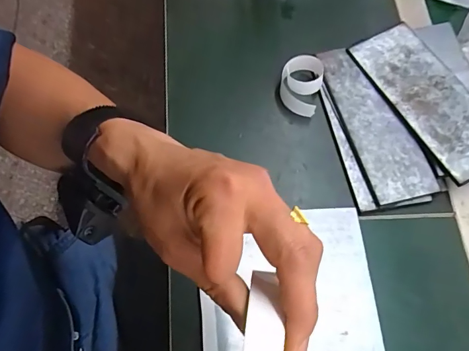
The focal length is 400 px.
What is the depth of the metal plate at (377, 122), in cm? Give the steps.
Endpoints: (344, 49), (410, 203)
Physical span ≈ 18.4 cm
Apparent span = √((410 - 344)² + (203 - 49)²) = 168 px
Depth = focal length · physical span / apparent span = 400 · 18.4 / 168 = 43.8 cm
